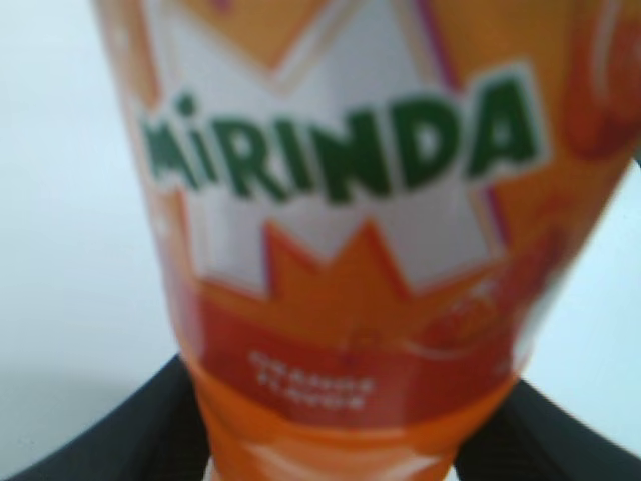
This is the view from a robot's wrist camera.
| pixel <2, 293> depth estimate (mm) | 191 |
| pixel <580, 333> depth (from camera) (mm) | 189 |
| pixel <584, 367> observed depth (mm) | 179 |
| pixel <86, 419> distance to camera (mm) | 156 |
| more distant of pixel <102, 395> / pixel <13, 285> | pixel <13, 285> |
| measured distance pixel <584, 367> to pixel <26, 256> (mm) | 221 |
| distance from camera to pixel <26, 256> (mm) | 206 |
